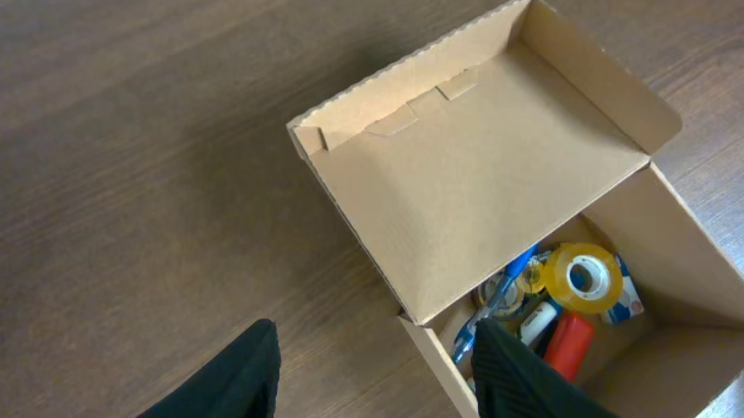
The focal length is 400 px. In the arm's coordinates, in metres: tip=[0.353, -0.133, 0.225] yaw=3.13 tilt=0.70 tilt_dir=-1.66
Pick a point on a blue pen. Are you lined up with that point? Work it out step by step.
Blue pen: pixel (506, 281)
Where the gripper would land, going straight down: (359, 310)
Error right in the picture: about 0.115 m
Error up in the picture: about 0.022 m
Picture right, in the arm's axes = (cos(yaw), sin(yaw)) = (cos(3.13), sin(3.13)) = (-1.000, 0.012)
Picture up, in the arm's axes = (-sin(yaw), cos(yaw)) = (-0.012, -1.000)
Move = error right * picture right + error up * picture up = 0.115 * (-1.000, 0.012) + 0.022 * (-0.012, -1.000) = (-0.115, -0.021) m
New position = tip + move = (0.353, -0.133) + (-0.115, -0.021) = (0.238, -0.154) m
Length of the move = sqrt((-0.115)^2 + (-0.021)^2) = 0.117 m
Lined up (within 0.02 m)? 0.117 >= 0.02, so no
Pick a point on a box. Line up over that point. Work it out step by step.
Box: pixel (476, 153)
Where the gripper would land, going straight down: (359, 310)
Error right in the picture: about 0.076 m
Error up in the picture: about 0.105 m
Picture right, in the arm's axes = (cos(yaw), sin(yaw)) = (cos(3.13), sin(3.13)) = (-1.000, 0.012)
Picture up, in the arm's axes = (-sin(yaw), cos(yaw)) = (-0.012, -1.000)
Move = error right * picture right + error up * picture up = 0.076 * (-1.000, 0.012) + 0.105 * (-0.012, -1.000) = (-0.077, -0.104) m
New position = tip + move = (0.353, -0.133) + (-0.077, -0.104) = (0.276, -0.237) m
Length of the move = sqrt((-0.077)^2 + (-0.104)^2) = 0.129 m
Lined up before the move (within 0.02 m)? 0.129 >= 0.02, so no
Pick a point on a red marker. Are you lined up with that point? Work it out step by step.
Red marker: pixel (566, 351)
Where the gripper would land, going straight down: (359, 310)
Error right in the picture: about 0.154 m
Error up in the picture: about -0.029 m
Picture right, in the arm's axes = (cos(yaw), sin(yaw)) = (cos(3.13), sin(3.13)) = (-1.000, 0.012)
Picture up, in the arm's axes = (-sin(yaw), cos(yaw)) = (-0.012, -1.000)
Move = error right * picture right + error up * picture up = 0.154 * (-1.000, 0.012) + (-0.029) * (-0.012, -1.000) = (-0.154, 0.031) m
New position = tip + move = (0.353, -0.133) + (-0.154, 0.031) = (0.199, -0.102) m
Length of the move = sqrt((-0.154)^2 + 0.031^2) = 0.157 m
Lined up (within 0.02 m)? 0.157 >= 0.02, so no
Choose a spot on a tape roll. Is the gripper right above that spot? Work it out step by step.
Tape roll: pixel (582, 275)
Where the gripper would land, going straight down: (359, 310)
Error right in the picture: about 0.180 m
Error up in the picture: about 0.028 m
Picture right, in the arm's axes = (cos(yaw), sin(yaw)) = (cos(3.13), sin(3.13)) = (-1.000, 0.012)
Picture up, in the arm's axes = (-sin(yaw), cos(yaw)) = (-0.012, -1.000)
Move = error right * picture right + error up * picture up = 0.180 * (-1.000, 0.012) + 0.028 * (-0.012, -1.000) = (-0.180, -0.026) m
New position = tip + move = (0.353, -0.133) + (-0.180, -0.026) = (0.173, -0.159) m
Length of the move = sqrt((-0.180)^2 + (-0.026)^2) = 0.182 m
Lined up (within 0.02 m)? 0.182 >= 0.02, so no
